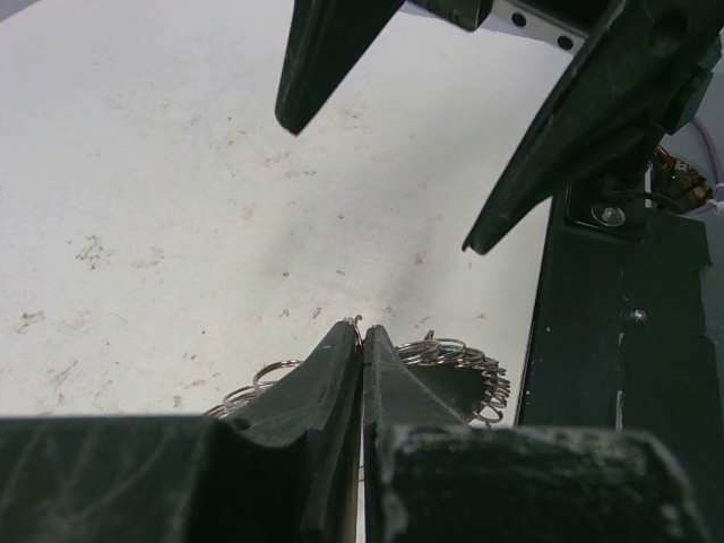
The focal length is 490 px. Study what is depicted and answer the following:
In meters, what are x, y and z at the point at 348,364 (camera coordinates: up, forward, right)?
(-0.022, 0.116, -0.003)

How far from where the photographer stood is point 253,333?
14.15 inches

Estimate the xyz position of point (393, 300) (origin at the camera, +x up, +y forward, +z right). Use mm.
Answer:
(-22, 380, 25)

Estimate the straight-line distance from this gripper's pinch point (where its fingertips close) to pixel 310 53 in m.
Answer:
0.10

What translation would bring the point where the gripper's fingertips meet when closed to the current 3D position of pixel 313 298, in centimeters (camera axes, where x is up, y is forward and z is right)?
(-0.2, 23.0, -3.7)

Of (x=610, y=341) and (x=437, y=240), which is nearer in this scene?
(x=610, y=341)

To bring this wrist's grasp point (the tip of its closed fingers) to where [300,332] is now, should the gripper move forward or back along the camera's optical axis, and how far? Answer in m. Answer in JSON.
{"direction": "forward", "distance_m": 0.211}

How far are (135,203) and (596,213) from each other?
0.41 m

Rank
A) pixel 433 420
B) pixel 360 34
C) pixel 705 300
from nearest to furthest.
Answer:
pixel 433 420 → pixel 360 34 → pixel 705 300

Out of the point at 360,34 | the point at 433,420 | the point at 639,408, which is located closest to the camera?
the point at 433,420

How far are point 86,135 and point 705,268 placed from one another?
1.940 ft

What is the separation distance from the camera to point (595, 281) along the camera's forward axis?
1.302ft

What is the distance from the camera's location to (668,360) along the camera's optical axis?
353 mm

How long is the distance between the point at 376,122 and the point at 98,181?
275 mm

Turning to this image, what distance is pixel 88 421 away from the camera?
35 mm

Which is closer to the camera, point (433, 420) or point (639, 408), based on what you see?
point (433, 420)

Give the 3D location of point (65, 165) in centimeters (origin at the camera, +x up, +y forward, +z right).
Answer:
(9.9, 46.4, -27.7)

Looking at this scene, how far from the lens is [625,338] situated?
0.36 metres

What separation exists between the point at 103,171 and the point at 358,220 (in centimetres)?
24.3

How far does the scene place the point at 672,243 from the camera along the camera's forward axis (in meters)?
0.43

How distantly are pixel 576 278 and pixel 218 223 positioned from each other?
30.5 cm

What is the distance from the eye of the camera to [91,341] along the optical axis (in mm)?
352

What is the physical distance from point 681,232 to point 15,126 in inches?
25.69

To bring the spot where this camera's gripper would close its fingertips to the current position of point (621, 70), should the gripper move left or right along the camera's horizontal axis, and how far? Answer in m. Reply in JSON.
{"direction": "right", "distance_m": 0.069}

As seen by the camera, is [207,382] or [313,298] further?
[313,298]

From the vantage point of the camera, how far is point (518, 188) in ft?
0.48

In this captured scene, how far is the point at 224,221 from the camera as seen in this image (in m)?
0.43
